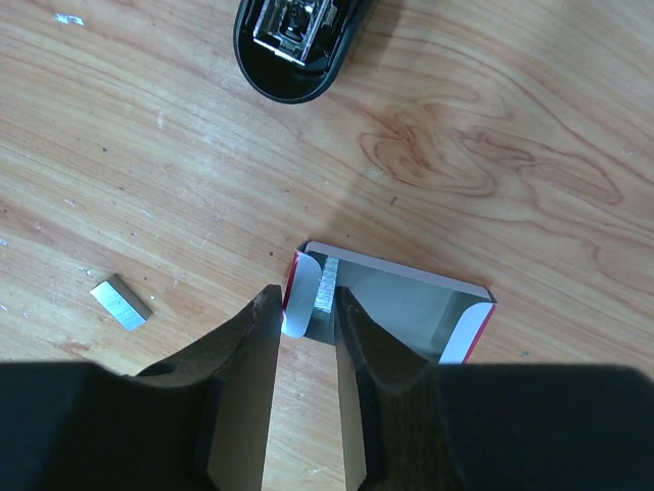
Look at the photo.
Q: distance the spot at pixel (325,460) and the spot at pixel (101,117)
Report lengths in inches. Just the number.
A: 7.5
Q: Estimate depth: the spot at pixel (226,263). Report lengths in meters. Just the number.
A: 0.158
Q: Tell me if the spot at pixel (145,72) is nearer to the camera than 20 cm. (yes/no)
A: yes
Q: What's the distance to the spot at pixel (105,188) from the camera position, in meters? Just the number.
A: 0.150
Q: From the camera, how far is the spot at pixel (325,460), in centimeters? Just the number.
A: 20.7
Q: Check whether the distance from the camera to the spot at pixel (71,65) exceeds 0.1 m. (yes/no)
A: yes
